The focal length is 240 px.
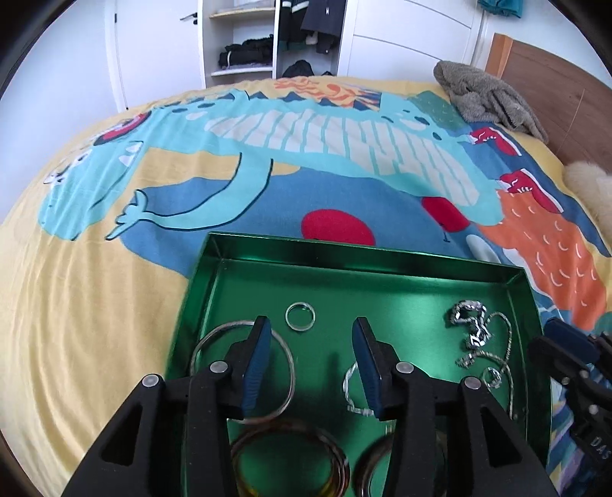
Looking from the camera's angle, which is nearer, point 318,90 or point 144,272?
point 144,272

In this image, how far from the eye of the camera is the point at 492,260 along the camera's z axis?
0.193 meters

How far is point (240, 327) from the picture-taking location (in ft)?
0.503

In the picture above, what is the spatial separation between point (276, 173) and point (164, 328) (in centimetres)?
19.5

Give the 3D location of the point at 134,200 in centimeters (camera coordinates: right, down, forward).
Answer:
(-21.2, -7.2, 21.8)

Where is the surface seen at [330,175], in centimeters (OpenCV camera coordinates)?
(2.2, -9.6, 25.2)

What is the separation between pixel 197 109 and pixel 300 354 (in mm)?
536

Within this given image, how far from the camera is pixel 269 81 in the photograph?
57.9cm

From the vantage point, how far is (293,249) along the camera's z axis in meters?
0.169

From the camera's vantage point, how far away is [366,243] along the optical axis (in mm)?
202

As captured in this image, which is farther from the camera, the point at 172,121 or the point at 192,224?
the point at 172,121

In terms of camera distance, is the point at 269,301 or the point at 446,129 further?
the point at 446,129

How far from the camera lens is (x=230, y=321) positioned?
0.155 metres

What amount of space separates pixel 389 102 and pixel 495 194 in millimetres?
396

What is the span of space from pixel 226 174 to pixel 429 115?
1.791 ft

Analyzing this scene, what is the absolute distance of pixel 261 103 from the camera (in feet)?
1.358

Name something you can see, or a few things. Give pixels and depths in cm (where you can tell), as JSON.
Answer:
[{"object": "thin silver bangle", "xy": [207, 340]}, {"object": "shallow green metal tray", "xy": [264, 252], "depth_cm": 17.4}, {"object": "bedspread", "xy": [96, 306]}, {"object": "small clear ring", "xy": [300, 316]}]

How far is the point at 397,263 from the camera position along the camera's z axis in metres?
0.175
